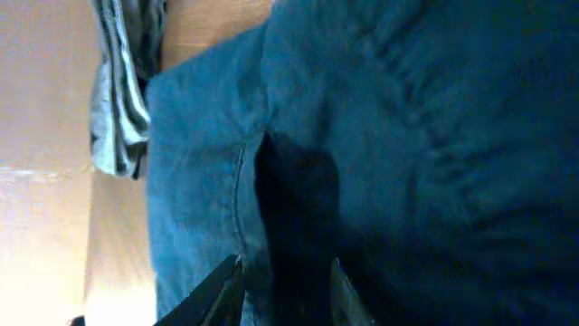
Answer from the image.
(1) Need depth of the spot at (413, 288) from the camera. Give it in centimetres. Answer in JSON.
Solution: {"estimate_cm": 8.4}
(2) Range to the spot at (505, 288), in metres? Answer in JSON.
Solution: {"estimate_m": 0.072}
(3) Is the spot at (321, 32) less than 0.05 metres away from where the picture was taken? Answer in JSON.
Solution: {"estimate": false}
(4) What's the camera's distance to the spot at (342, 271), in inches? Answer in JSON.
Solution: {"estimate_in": 3.3}
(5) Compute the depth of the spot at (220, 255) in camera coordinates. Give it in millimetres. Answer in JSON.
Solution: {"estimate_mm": 115}
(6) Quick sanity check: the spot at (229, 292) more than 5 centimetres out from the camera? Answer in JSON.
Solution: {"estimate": true}
